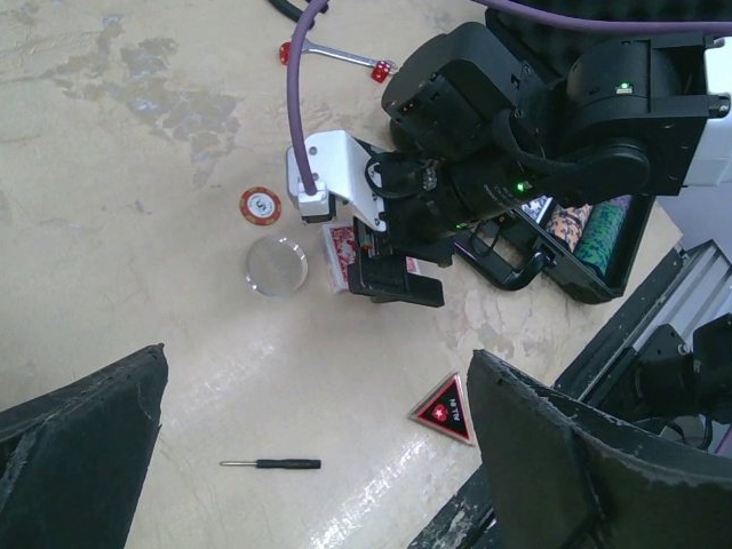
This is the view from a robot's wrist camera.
the point at (713, 80) observed depth ... 9.8 inches
the red triangular marker at (443, 408) observed depth ... 18.1 inches
the point at (281, 336) observed depth ... 16.9 inches
the point at (154, 84) observed depth ... 18.3 inches
the small screwdriver at (269, 463) observed depth ... 15.1 inches
the point at (581, 177) observed depth ... 11.0 inches
the small screwdriver at (269, 463) → the red triangular marker at (443, 408) length ... 6.7 inches
closer: the point at (105, 248) or the point at (483, 388) ... The point at (483, 388)
